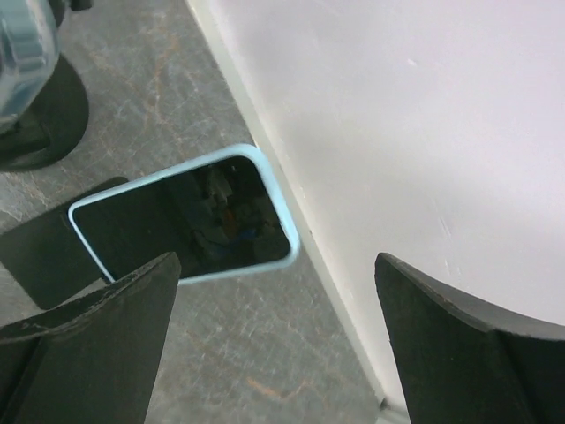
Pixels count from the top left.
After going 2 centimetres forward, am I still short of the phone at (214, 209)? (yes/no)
Yes
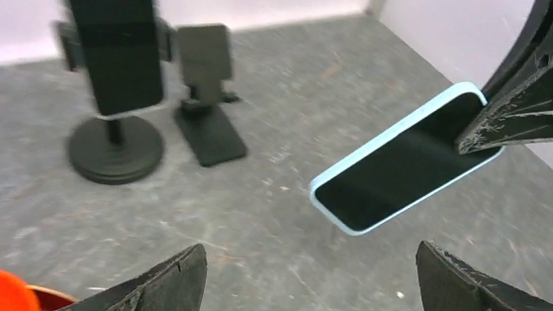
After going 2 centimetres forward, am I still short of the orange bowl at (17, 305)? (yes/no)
Yes
